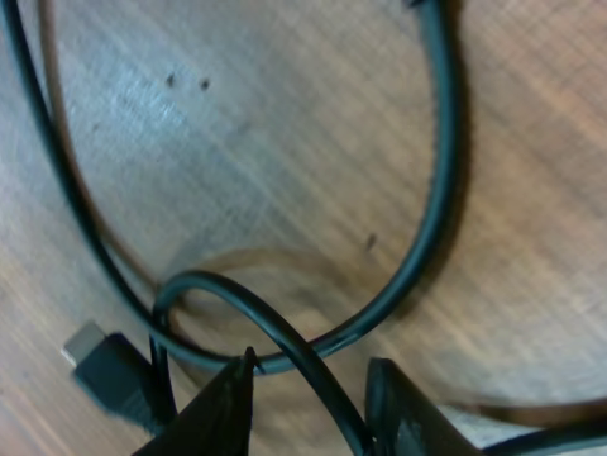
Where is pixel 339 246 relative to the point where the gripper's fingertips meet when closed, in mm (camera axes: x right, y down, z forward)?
(7, -30, 13)

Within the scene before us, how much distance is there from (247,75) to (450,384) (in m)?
0.10

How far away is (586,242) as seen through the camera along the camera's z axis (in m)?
0.08

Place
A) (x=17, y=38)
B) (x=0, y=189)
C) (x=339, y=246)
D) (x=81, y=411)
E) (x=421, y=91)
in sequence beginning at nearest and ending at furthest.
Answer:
(x=421, y=91)
(x=339, y=246)
(x=17, y=38)
(x=0, y=189)
(x=81, y=411)

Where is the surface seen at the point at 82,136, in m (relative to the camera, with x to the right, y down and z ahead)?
(-0.073, -0.031, 0.138)

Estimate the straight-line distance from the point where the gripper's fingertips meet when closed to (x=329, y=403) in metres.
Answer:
0.008

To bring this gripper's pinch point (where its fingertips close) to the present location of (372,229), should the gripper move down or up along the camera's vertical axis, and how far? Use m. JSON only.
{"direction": "up", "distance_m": 0.034}

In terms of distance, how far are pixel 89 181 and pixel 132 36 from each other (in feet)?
0.18

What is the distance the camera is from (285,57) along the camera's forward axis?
0.10m

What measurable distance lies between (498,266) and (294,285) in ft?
0.18

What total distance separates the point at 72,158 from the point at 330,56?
0.10 m

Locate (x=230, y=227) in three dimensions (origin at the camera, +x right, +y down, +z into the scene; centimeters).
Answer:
(-2.1, 0.0, 12.2)

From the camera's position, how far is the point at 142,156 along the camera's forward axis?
0.13m

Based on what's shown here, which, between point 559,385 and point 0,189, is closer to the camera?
point 559,385

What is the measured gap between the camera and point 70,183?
0.15 m

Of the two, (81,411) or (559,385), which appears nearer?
(559,385)

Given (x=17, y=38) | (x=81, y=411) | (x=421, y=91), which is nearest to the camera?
(x=421, y=91)

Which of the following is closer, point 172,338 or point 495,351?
point 495,351

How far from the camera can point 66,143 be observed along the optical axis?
0.469 feet

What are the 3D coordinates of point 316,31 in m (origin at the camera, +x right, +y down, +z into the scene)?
(0.003, -0.044, 0.092)

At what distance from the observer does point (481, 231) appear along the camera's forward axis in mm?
90

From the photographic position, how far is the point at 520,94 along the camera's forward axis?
0.256ft

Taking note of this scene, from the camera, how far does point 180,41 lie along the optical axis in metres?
0.11

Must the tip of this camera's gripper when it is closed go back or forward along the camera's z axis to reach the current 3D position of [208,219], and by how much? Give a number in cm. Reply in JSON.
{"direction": "forward", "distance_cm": 3.1}

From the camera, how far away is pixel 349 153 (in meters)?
0.10

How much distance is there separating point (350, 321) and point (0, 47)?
0.15 meters

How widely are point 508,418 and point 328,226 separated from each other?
0.07m
